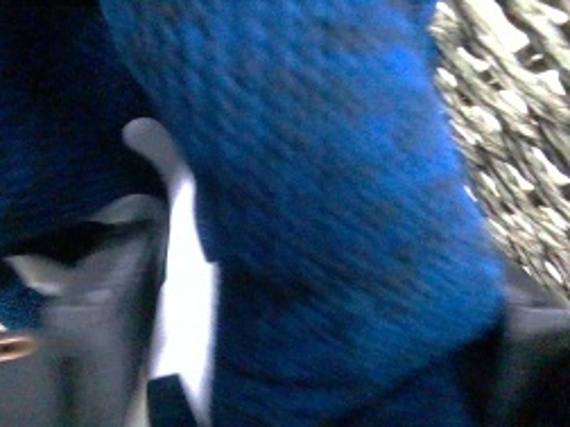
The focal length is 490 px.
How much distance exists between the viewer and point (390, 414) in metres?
0.08

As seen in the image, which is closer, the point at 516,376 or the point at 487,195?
the point at 516,376

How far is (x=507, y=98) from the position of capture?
98 mm

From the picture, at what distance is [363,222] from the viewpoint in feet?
0.22

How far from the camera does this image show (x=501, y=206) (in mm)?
123

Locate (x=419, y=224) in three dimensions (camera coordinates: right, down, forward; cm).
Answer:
(1.8, 0.2, 6.8)

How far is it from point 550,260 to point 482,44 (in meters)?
0.06

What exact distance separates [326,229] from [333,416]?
3.2cm

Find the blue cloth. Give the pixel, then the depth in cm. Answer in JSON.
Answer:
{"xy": [329, 213], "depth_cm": 6.7}

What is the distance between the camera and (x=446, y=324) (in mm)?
72

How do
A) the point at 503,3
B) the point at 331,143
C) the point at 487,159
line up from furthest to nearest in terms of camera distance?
the point at 487,159 > the point at 503,3 > the point at 331,143

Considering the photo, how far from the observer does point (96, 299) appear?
7.2 centimetres

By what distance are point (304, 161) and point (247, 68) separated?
14mm

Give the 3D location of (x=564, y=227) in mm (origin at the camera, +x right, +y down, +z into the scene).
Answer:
(60, 3, 111)

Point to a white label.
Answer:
(186, 283)

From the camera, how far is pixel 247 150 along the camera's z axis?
2.53 inches

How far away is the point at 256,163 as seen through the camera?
6.5 centimetres

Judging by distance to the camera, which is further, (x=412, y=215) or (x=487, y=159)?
(x=487, y=159)

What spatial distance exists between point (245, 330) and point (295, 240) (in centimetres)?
1.8
